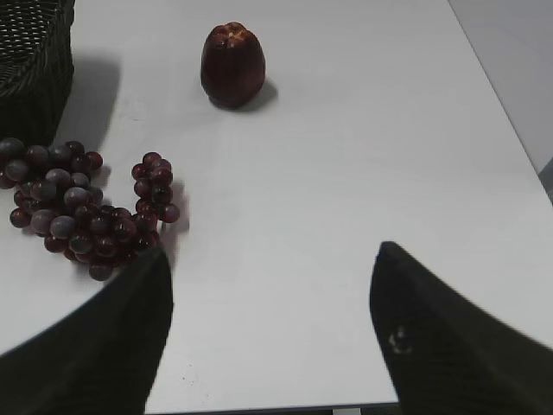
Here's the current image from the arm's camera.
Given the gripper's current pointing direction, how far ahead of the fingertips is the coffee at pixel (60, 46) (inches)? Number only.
coffee not found
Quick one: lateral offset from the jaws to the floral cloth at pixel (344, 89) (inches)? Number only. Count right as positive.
can't see any floral cloth
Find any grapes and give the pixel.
(82, 213)
